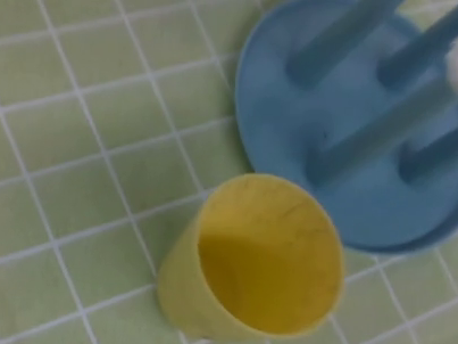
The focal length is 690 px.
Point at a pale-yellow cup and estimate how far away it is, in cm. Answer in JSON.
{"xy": [252, 270], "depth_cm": 39.2}
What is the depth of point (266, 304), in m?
0.380
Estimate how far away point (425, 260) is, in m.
0.466
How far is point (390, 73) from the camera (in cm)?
48.9
